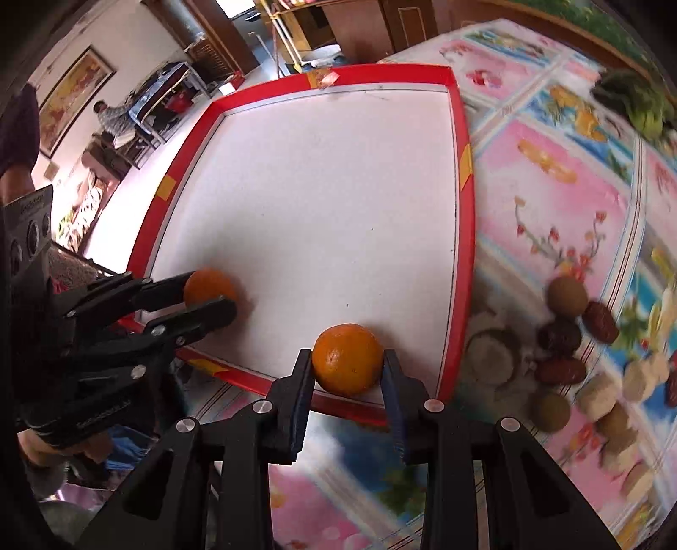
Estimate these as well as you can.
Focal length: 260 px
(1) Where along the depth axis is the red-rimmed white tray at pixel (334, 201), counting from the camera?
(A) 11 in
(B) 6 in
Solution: (B) 6 in
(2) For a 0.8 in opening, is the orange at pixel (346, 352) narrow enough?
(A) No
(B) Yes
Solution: (A) No
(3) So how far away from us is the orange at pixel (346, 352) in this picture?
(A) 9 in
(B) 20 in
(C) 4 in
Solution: (C) 4 in
